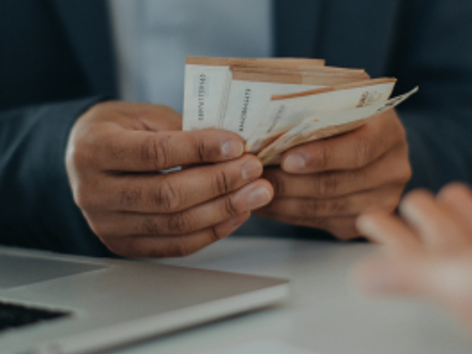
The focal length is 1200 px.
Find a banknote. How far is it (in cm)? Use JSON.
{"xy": [281, 101], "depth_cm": 75.0}
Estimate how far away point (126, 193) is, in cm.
80.9
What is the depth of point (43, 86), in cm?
115.0
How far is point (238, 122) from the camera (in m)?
0.796
